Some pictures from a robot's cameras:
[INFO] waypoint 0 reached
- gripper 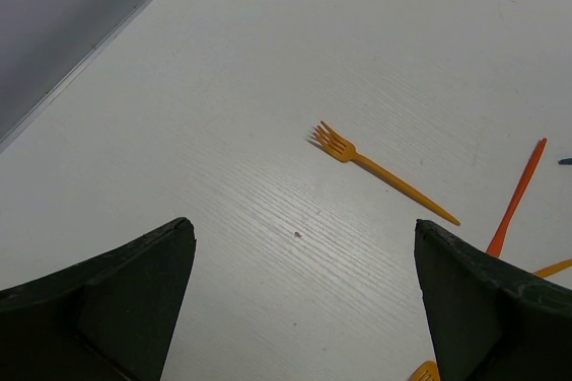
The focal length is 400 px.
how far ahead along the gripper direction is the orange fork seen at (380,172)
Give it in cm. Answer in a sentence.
The forward distance from the fingertips along the gripper's pointing direction to the orange fork seen at (380,172) is 18.3 centimeters.
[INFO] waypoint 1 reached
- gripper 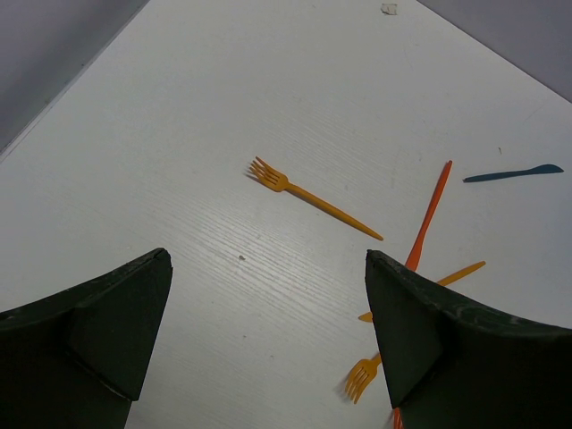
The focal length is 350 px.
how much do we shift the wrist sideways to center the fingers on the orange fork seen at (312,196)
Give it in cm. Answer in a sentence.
To line the gripper up with the orange fork seen at (312,196), it needs to move 4.3 centimeters to the right.
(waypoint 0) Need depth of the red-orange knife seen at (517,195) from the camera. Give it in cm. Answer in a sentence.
As far as I can tell, the red-orange knife seen at (517,195) is 43.4 centimeters from the camera.
